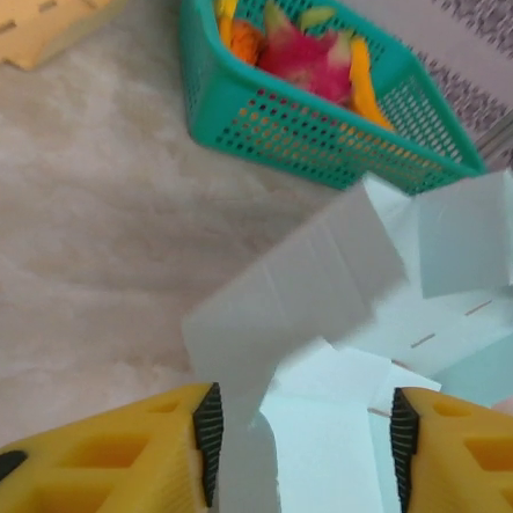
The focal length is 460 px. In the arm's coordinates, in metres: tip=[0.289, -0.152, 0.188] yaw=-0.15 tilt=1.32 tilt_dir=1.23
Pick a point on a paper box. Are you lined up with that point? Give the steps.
Paper box: pixel (8, 11)
Where the gripper would land, going straight down: below the picture
Error right in the picture ≈ -0.176 m
Error up in the picture ≈ 0.336 m
Picture right, in the arm's axes = (cos(yaw), sin(yaw)) = (cos(-0.15), sin(-0.15)) = (0.989, -0.149)
Picture up, in the arm's axes = (-sin(yaw), cos(yaw)) = (0.149, 0.989)
Move = error right · picture right + error up · picture up = -0.176 · (0.989, -0.149) + 0.336 · (0.149, 0.989) = (-0.124, 0.359) m
Target = tip + move = (0.289, -0.152) + (-0.124, 0.359) = (0.165, 0.207) m
Distance to move = √((-0.124)² + 0.359²) = 0.380 m
Lined up (within 0.02 m)? 0.380 ≥ 0.02, so no
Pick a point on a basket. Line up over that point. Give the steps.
Basket: pixel (246, 112)
Where the gripper would land, going straight down: below the picture
Error right in the picture ≈ 0.013 m
Error up in the picture ≈ 0.295 m
Picture right, in the arm's axes = (cos(yaw), sin(yaw)) = (cos(-0.15), sin(-0.15)) = (0.989, -0.149)
Picture up, in the arm's axes = (-sin(yaw), cos(yaw)) = (0.149, 0.989)
Move = error right · picture right + error up · picture up = 0.013 · (0.989, -0.149) + 0.295 · (0.149, 0.989) = (0.057, 0.290) m
Target = tip + move = (0.289, -0.152) + (0.057, 0.290) = (0.346, 0.138) m
Distance to move = √(0.057² + 0.290²) = 0.296 m
Lined up already (within 0.02 m)? 0.296 ≥ 0.02, so no
